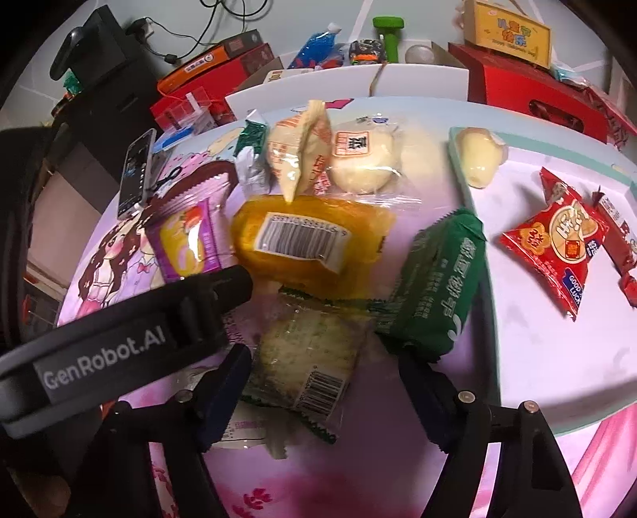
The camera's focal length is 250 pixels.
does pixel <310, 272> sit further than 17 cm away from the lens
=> no
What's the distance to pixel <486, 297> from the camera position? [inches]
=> Roughly 4.2 in.
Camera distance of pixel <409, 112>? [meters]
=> 0.228 m from the camera.
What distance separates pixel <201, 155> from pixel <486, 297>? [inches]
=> About 14.8 in apart.
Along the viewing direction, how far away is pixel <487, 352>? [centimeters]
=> Maybe 10.4 cm.
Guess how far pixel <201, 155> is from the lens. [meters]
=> I'd say 0.294 m.
